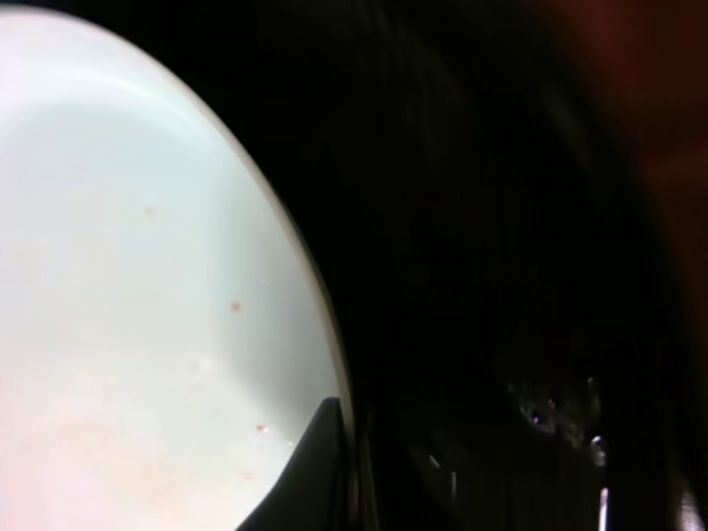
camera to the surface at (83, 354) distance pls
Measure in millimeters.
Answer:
125 millimeters
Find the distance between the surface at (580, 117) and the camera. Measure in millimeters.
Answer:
113 millimeters
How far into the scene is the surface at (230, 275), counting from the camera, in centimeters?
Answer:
11.5 centimeters
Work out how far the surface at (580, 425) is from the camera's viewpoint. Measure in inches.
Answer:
4.6 inches
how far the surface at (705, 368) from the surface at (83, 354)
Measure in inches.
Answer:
6.1 inches
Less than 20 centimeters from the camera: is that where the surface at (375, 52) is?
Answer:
yes
